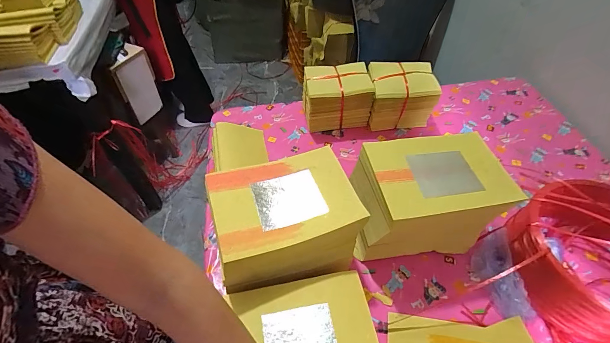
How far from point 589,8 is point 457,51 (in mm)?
460

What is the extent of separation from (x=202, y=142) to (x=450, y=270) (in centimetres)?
159.6

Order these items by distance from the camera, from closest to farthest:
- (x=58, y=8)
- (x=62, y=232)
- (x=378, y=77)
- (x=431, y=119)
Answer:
(x=62, y=232)
(x=378, y=77)
(x=431, y=119)
(x=58, y=8)

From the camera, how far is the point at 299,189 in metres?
0.517

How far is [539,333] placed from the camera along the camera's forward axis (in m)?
0.529

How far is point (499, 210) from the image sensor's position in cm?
50.1

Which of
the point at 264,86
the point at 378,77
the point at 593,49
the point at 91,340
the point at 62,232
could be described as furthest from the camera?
the point at 264,86

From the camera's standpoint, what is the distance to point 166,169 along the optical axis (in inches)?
63.98

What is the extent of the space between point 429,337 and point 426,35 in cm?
132.1

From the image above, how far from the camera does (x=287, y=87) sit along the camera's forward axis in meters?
2.119

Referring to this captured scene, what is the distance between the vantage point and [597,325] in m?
0.478

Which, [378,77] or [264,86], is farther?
[264,86]

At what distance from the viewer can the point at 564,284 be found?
1.617 feet

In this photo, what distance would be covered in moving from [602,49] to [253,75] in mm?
1919

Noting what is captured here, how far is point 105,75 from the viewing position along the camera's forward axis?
125.0 centimetres

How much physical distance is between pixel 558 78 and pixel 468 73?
354 mm

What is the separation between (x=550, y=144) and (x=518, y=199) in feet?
1.447

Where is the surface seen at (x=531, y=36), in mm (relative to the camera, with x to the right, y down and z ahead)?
(929, -554, 1266)

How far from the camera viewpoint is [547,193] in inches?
22.00

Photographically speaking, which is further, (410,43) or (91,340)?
(410,43)

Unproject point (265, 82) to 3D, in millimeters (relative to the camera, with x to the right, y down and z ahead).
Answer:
(-277, -616, 2148)

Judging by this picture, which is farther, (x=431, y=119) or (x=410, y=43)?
(x=410, y=43)

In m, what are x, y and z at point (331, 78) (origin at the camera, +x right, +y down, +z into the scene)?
(0.066, -0.235, 0.777)
